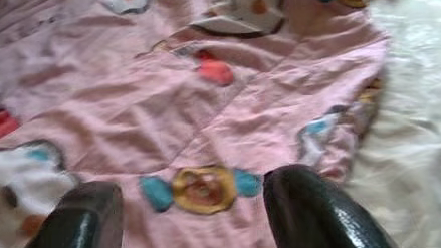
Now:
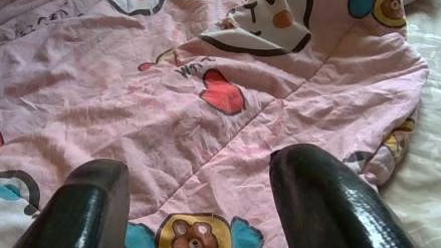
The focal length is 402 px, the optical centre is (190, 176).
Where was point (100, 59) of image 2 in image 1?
[100, 53]
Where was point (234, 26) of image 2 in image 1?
[218, 14]
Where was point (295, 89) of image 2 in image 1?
[276, 65]
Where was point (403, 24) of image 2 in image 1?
[364, 5]
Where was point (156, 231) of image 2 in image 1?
[169, 181]
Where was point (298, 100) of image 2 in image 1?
[280, 73]
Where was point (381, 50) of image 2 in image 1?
[347, 27]
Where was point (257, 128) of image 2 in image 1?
[246, 97]
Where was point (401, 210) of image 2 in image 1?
[376, 152]
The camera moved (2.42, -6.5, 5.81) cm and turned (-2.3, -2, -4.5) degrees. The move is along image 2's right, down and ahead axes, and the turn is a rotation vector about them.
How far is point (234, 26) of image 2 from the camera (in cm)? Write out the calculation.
Match in image 1: (218, 14)
Lens distortion: small
With the camera's turn undone = (218, 14) rotated by (2.3, 2, 4.5) degrees = (246, -2)
Disparity in y = -2 − 26 = -28 px
Pixels from centre = -2 − 176 = -178 px
Depth = (focal length × move down − pixels from centre × move ahead) ÷ disparity = (402 × (-6.5) − (-178) × 5.81) ÷ (-28) = (-2613 − (-1034.18)) ÷ (-28) = -1578.82 ÷ (-28) = 56.4 cm
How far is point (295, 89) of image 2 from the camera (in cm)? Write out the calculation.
Match in image 1: (276, 65)
Lens distortion: small
With the camera's turn undone = (276, 65) rotated by (2.3, 2, 4.5) degrees = (301, 54)
Disparity in y = 54 − 89 = -35 px
Pixels from centre = 54 − 176 = -122 px
Depth = (focal length × move down − pixels from centre × move ahead) ÷ disparity = (402 × (-6.5) − (-122) × 5.81) ÷ (-35) = (-2613 − (-708.82)) ÷ (-35) = -1904.18 ÷ (-35) = 54.4 cm
